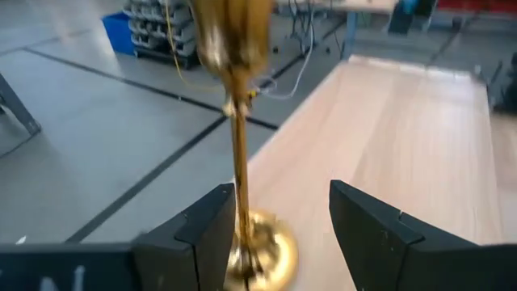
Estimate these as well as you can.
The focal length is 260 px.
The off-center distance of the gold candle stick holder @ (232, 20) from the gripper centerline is 0.8 in left.
